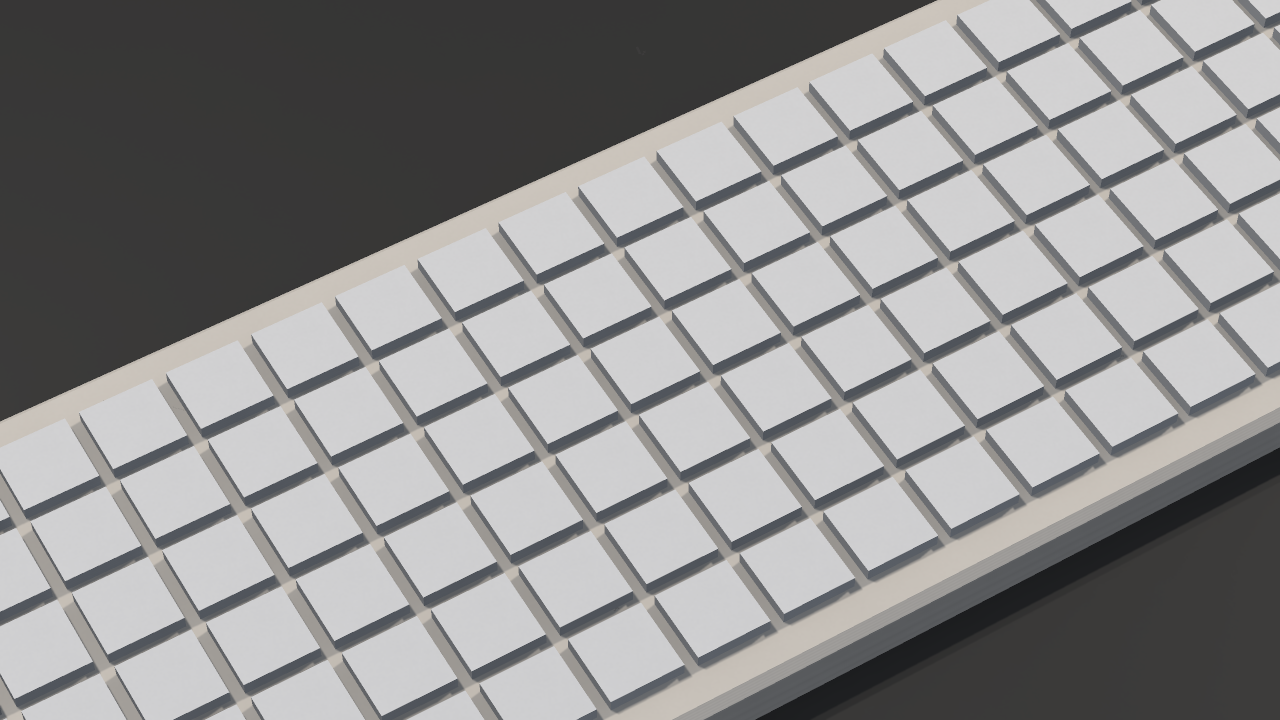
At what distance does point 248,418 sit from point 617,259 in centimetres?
8.4

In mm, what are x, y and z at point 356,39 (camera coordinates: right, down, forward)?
(-63, -71, 733)

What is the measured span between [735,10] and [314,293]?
0.419 ft

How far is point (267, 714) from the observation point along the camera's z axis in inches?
23.98

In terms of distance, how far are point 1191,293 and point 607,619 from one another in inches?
5.65

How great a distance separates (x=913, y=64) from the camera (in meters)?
0.706

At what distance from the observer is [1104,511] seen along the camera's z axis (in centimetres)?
64.2

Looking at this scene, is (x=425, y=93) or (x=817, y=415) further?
(x=425, y=93)

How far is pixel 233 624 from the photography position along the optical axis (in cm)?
62.1

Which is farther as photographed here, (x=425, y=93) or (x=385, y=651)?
(x=425, y=93)

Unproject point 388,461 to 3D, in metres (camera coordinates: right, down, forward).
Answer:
(-0.049, 0.020, 0.643)

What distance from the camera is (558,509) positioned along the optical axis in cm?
63.7

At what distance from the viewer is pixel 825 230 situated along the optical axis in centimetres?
68.1

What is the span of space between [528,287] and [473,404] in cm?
3.4

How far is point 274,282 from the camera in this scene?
692 millimetres

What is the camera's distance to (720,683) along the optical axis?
617 mm

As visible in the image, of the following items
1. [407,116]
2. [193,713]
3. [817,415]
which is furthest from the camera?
[407,116]
